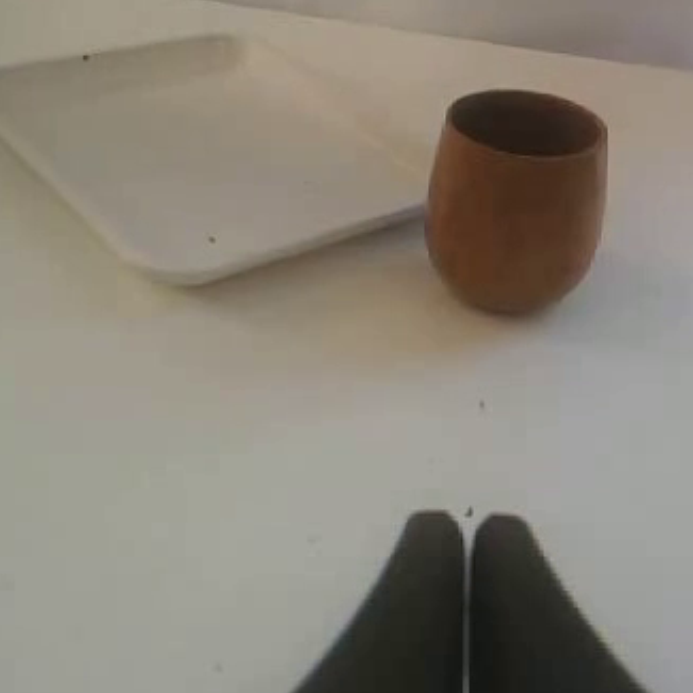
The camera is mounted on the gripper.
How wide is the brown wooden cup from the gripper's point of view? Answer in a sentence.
From the image, the width of the brown wooden cup is estimated at 7.1 centimeters.

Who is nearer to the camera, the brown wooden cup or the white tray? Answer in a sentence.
Comparing the brown wooden cup with the white tray, the nearer to the camera is the brown wooden cup.

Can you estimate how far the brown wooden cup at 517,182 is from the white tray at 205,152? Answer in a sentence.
The estimated distance from the brown wooden cup at 517,182 to the white tray at 205,152 is 21.2 centimeters.

